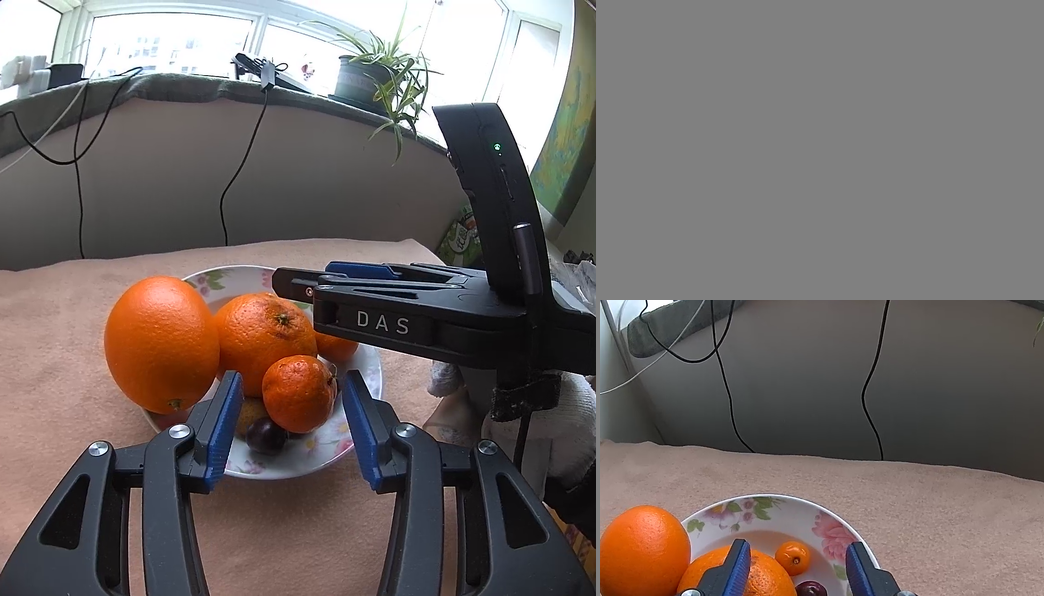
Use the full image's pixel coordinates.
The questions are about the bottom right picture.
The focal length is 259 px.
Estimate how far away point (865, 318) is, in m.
0.266
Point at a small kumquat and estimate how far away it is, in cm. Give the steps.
Location: (793, 558)
Edges: (782, 543), (806, 570)
Size in pixels = √((806 − 782)² + (570 − 543)²) = 36 px
True size ≈ 2.4 cm
Depth = focal length × true size / size in pixels = 259 × 2.4 / 36 = 17.3 cm
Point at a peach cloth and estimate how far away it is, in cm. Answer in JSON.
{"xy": [983, 531], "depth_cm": 17.2}
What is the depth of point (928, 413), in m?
0.323
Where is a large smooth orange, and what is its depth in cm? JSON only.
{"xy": [641, 557], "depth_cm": 12.2}
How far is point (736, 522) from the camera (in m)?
0.200
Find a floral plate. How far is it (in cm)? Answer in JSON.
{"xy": [828, 531], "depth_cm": 17.4}
